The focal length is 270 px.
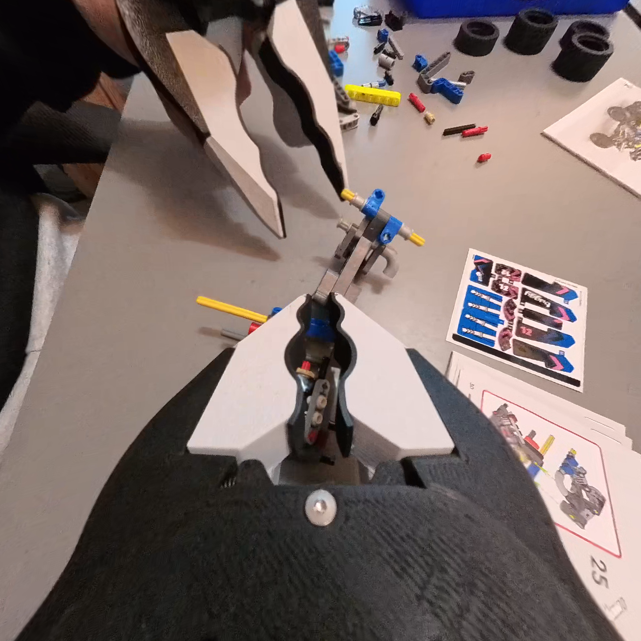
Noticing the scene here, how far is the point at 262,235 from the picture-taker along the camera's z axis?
7.91 inches

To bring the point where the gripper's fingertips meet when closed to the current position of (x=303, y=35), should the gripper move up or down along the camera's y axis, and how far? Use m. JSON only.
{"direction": "up", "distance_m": 0.144}

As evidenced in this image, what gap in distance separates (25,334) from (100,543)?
0.239 metres

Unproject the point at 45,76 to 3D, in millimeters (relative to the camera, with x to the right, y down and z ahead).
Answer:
(-186, -165, 182)

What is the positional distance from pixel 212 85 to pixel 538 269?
0.775 feet

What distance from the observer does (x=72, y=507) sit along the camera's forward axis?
13.5cm

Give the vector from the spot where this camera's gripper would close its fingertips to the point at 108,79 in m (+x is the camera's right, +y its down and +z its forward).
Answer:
(-0.545, -0.605, 0.540)

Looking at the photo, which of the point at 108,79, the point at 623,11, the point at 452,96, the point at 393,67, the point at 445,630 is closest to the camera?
the point at 445,630

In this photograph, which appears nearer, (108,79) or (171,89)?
(171,89)

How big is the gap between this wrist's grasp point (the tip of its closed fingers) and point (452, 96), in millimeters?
265

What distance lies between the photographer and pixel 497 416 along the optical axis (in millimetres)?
150

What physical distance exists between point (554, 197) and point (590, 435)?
0.614 feet

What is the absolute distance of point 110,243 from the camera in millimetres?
194

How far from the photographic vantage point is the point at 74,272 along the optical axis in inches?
7.25

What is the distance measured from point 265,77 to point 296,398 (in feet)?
0.674

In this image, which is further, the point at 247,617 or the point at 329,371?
the point at 329,371

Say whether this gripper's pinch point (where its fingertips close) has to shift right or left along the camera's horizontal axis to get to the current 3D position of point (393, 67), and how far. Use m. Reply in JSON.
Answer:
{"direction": "right", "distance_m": 0.077}

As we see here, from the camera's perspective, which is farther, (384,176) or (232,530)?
(384,176)

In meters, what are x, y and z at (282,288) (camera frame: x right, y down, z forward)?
(-0.026, -0.022, 0.185)

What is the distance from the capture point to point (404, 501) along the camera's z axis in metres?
0.051

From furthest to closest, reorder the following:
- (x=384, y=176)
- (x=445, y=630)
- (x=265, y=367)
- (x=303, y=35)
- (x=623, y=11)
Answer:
(x=623, y=11)
(x=384, y=176)
(x=303, y=35)
(x=265, y=367)
(x=445, y=630)

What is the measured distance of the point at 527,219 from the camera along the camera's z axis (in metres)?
0.214

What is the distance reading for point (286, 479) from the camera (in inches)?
5.61

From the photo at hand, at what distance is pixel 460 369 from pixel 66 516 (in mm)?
224

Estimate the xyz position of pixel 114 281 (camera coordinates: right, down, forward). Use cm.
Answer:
(-14.0, -2.6, 18.2)

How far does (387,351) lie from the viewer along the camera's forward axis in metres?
0.093

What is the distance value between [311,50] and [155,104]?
185 mm
